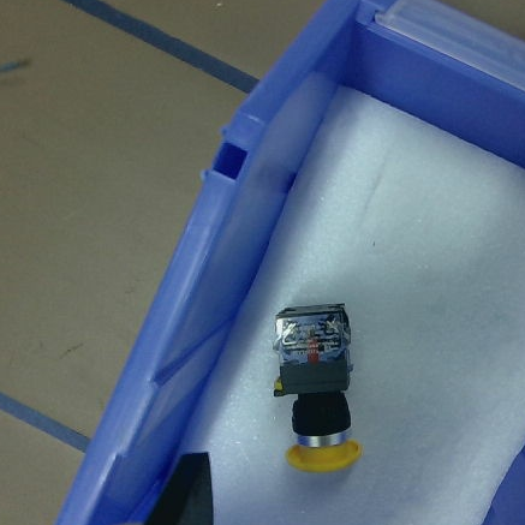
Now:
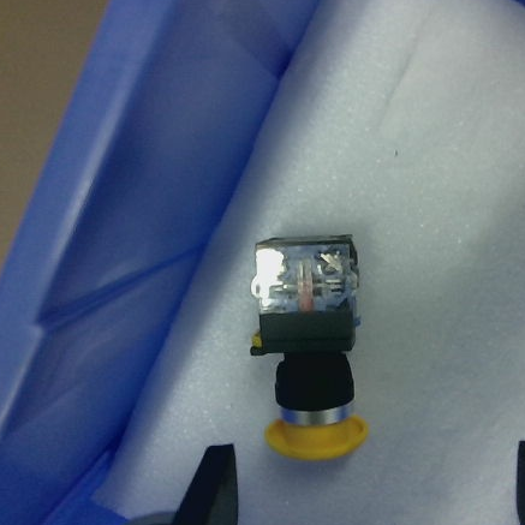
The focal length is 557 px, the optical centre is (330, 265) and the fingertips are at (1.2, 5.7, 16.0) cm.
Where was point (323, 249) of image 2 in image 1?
[324, 317]
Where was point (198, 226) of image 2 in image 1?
[232, 303]
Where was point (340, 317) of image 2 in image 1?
[338, 366]
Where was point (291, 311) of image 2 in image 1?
[302, 363]
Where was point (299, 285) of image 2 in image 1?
[308, 343]
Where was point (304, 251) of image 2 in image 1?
[311, 319]
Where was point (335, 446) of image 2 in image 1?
[338, 461]
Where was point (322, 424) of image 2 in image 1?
[328, 445]
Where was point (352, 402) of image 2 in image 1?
[350, 428]
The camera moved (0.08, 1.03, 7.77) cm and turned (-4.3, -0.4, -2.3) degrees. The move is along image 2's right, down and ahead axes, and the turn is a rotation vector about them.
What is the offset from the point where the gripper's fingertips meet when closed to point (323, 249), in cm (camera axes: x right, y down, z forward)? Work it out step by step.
In image 1: (324, 317)
Lens distortion: small
With the camera's turn undone = (324, 317) rotated by (4.3, 0.4, 2.3) degrees = (327, 275)
Disparity in y = 275 - 249 = 26 px
Pixels from centre = 275 - 265 = 10 px
Depth = (focal length · move down - pixels from centre · move ahead) / disparity = (557 · 1.03 - 10 · 7.77) / 26 = (573.71 - 77.7) / 26 = 496.01 / 26 = 19.1 cm
Right of the camera = (x - centre x) · depth / focal length = (323 - 330) · 19.1 / 557 = -0.2 cm
Down from the camera = (y - centre y) · depth / focal length = (249 - 265) · 19.1 / 557 = -0.5 cm
From the fingertips = (right, down, depth) - fingertips = (-0.2, -0.5, 19.1) - (1.2, 5.7, 16.0) = (-1.4, -6.2, 3.1) cm
Between the fingers? no
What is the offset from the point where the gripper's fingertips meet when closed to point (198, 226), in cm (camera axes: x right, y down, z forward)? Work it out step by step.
In image 1: (232, 303)
Lens distortion: small
With the camera's turn undone = (232, 303) rotated by (4.3, 0.4, 2.3) degrees = (236, 257)
Disparity in x = 236 - 198 = 38 px
Pixels from centre = 236 - 330 = -94 px
Depth = (focal length · move right - pixels from centre · move ahead) / disparity = (557 · 0.08 - (-94) · 7.77) / 38 = (44.56 - (-730.38)) / 38 = 774.94 / 38 = 20.4 cm
Right of the camera = (x - centre x) · depth / focal length = (198 - 330) · 20.4 / 557 = -4.8 cm
Down from the camera = (y - centre y) · depth / focal length = (226 - 265) · 20.4 / 557 = -1.4 cm
From the fingertips = (right, down, depth) - fingertips = (-4.8, -1.4, 20.4) - (1.2, 5.7, 16.0) = (-6.0, -7.1, 4.4) cm
Between the fingers? no
